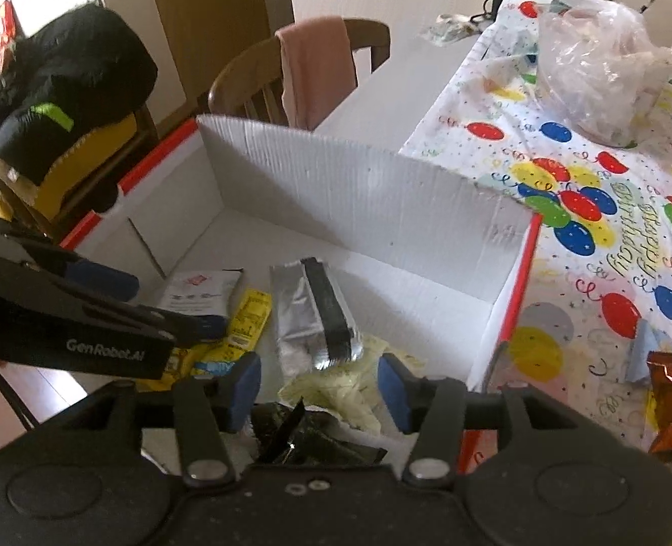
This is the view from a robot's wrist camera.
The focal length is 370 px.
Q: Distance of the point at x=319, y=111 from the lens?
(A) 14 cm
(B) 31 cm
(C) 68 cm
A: C
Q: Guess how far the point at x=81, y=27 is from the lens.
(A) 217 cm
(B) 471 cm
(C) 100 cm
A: C
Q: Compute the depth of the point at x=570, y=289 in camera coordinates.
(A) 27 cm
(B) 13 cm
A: A
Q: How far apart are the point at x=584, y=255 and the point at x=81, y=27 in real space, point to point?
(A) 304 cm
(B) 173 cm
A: B
